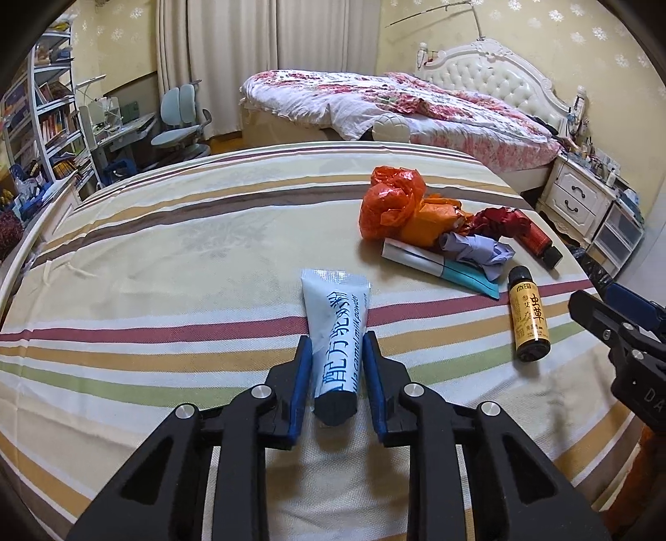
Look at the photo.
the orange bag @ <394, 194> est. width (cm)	3.5
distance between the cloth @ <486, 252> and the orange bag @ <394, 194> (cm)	8.0
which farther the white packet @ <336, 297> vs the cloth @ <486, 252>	cloth
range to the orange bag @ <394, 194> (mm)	162
